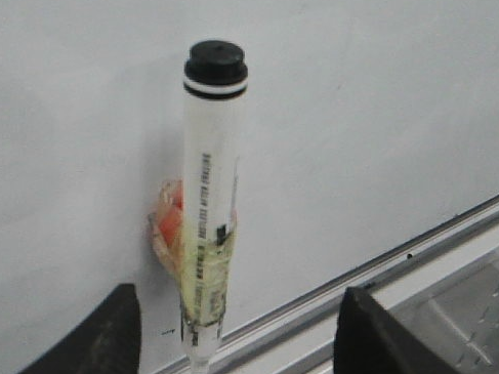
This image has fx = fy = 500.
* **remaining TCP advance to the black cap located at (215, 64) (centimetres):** 2
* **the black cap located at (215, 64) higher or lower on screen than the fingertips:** higher
